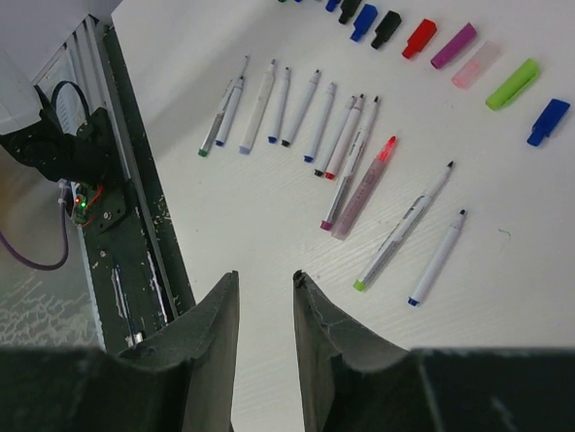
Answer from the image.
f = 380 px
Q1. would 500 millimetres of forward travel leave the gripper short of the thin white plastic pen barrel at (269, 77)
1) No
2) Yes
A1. 1)

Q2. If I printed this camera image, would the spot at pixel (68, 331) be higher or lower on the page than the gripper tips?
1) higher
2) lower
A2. 2)

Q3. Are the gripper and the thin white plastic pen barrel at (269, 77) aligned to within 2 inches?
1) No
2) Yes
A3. 1)

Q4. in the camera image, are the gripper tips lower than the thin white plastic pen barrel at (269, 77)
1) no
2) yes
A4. 2)

